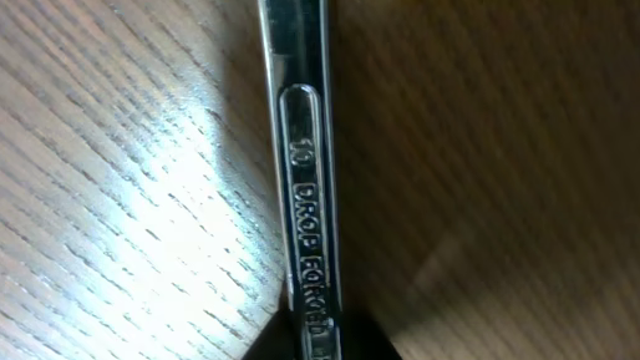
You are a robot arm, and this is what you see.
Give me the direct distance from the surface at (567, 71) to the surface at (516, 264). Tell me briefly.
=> It's about 4.1 centimeters.
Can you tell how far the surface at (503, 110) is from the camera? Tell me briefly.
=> 7.3 centimeters.
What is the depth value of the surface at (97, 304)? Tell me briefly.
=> Depth: 9.6 centimeters.
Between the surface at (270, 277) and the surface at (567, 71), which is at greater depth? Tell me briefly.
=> Looks like the surface at (270, 277).
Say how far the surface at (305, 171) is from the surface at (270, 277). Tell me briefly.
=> Around 2.8 centimeters.
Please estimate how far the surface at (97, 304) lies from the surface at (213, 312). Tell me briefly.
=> That's roughly 2.8 centimeters.
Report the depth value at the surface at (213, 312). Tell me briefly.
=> 9.5 centimeters or so.
